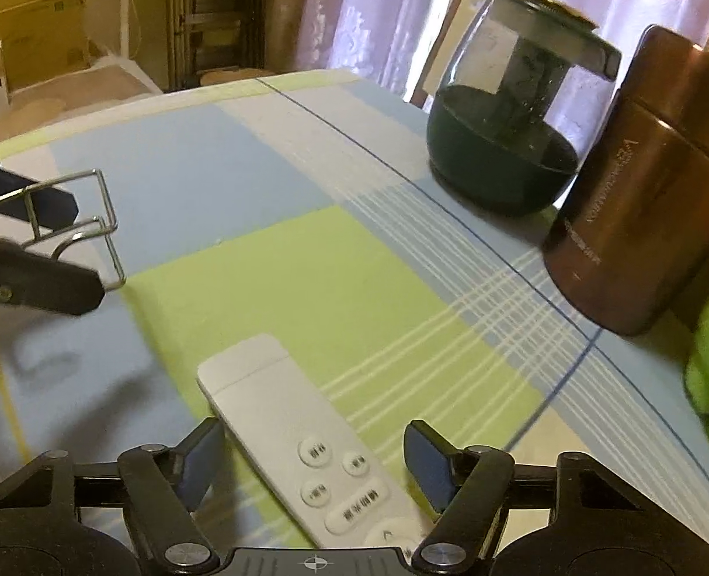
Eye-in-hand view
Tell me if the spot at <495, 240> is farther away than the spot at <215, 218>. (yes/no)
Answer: Yes.
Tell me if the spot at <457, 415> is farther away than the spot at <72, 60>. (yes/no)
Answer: No.
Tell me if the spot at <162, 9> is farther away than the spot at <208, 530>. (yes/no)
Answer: Yes.
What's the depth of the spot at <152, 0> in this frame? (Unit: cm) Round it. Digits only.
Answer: 134
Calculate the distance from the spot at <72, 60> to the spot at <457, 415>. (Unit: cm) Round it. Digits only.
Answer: 147
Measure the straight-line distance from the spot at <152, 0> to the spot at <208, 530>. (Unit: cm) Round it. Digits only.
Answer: 190
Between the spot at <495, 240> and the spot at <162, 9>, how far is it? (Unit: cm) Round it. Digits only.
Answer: 181
